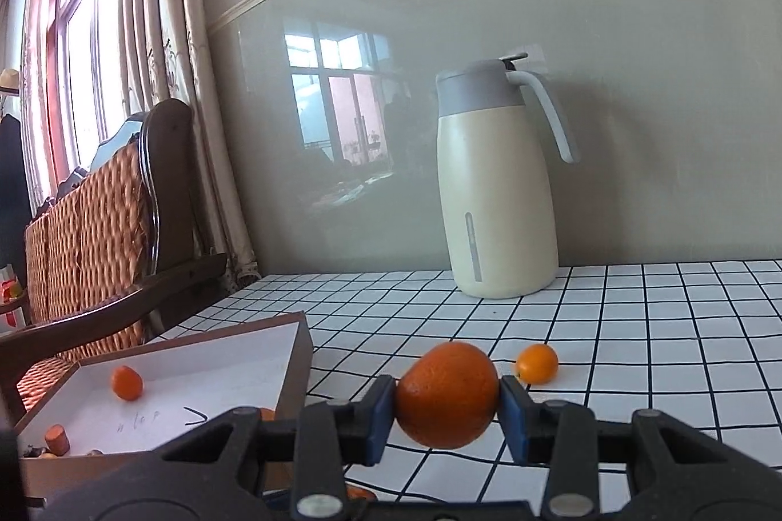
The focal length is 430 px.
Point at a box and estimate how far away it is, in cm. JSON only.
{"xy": [258, 364], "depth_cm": 42.4}
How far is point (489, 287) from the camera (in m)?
0.49
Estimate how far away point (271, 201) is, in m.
0.77
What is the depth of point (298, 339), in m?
0.38
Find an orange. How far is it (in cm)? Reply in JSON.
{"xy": [446, 400], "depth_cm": 12.2}
